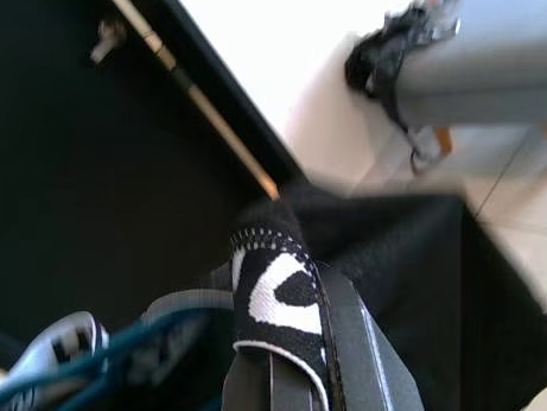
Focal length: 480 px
Measured from the camera, pixel <399, 374> is 7.2cm away.
Seen from the camera, of the waistband seen at <278, 292> and pixel <405, 43> the further one is pixel <405, 43>.
Of the two, pixel <398, 394> and pixel <147, 27>, the farther is pixel <147, 27>.
The camera depth at pixel <431, 38> is 112.1cm.
Pixel <207, 11> is at a depth of 106.4cm.
The camera is separated from pixel <141, 23> by 109.4cm.
